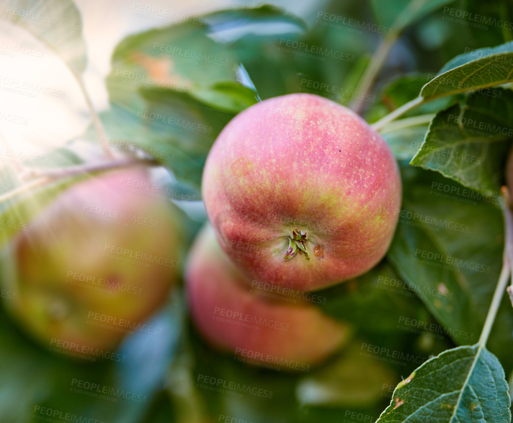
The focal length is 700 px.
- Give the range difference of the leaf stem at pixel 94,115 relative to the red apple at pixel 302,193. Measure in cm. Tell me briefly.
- By about 7 cm.
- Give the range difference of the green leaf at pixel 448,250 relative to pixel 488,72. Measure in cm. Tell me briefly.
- By about 5 cm.
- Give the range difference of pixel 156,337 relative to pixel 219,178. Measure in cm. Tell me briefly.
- By about 16 cm.
